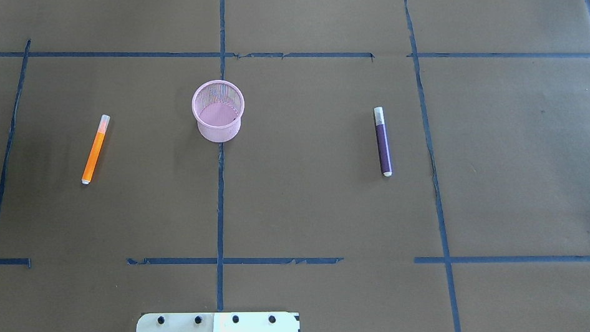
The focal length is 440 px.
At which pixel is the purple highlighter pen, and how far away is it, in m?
(383, 148), 0.824 m
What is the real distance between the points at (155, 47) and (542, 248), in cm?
80.8
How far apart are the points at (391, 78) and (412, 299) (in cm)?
41.3
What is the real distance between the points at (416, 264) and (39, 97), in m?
0.767
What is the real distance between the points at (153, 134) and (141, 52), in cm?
17.9
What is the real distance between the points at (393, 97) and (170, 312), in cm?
57.4
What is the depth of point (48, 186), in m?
0.796
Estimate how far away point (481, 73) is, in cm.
89.3
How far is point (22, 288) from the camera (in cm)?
73.8
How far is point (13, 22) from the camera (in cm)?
92.8
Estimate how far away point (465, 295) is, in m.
0.740
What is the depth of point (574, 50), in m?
0.904
